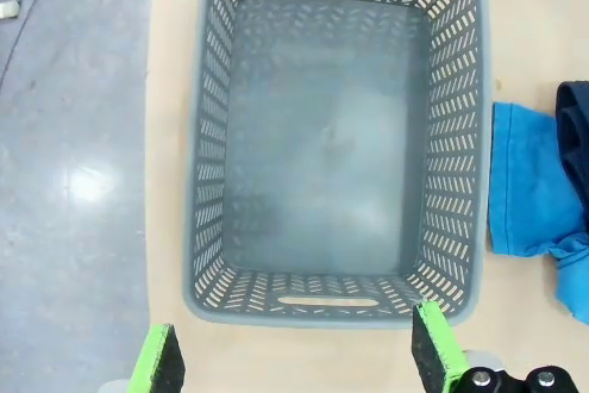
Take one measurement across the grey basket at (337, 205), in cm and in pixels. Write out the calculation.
Actual span ≈ 21.9 cm
Edges: (193, 119), (489, 138)
Apparent span = sqrt((489 - 193)^2 + (138 - 119)^2) = 297 px
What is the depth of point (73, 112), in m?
1.259
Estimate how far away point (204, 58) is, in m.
0.299
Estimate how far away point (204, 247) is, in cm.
33.8
